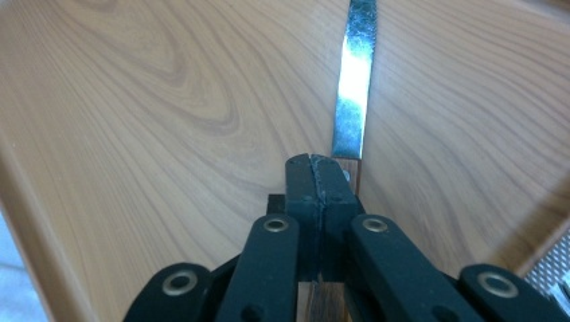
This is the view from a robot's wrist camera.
**Any idea how far the point at (141, 275) is from the point at (354, 254) (mm)? Roughly is fine.**
Straight line: 116 mm.

**Say whether the point at (531, 270) sits closer to the lens than the point at (205, 86) does. Return a boolean.**
true

**What's the depth to the point at (141, 275) (mm)? Roughly is fine.**
Roughly 141 mm from the viewpoint.

**Which one is less deep in the scene, the point at (94, 130) or the point at (38, 55)?**
The point at (94, 130), I think.

**depth from camera for the point at (311, 103)
(in mm) Roughly is fine.**
Around 142 mm.

**Looking at this photo, what's the depth of the point at (354, 254) (mm)? Roughly is fine.**
Its depth is about 70 mm.

**Can you estimate how far the point at (311, 103) is from the point at (38, 55) (mm)? Roughly is fine.**
Looks like 203 mm.

